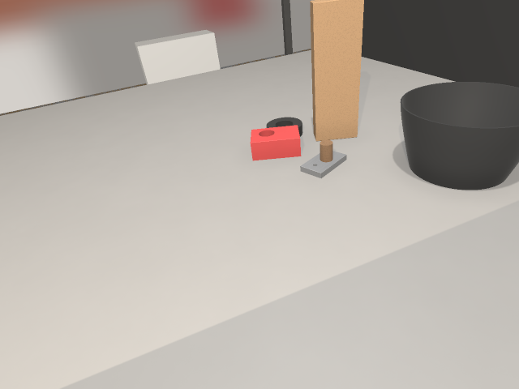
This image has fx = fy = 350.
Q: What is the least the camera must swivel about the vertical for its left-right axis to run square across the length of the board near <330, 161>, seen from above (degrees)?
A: 48 deg
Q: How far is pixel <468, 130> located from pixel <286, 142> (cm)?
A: 24.4 cm
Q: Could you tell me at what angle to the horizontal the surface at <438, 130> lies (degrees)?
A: 81 deg
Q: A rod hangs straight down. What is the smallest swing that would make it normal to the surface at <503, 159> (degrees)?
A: 77 deg
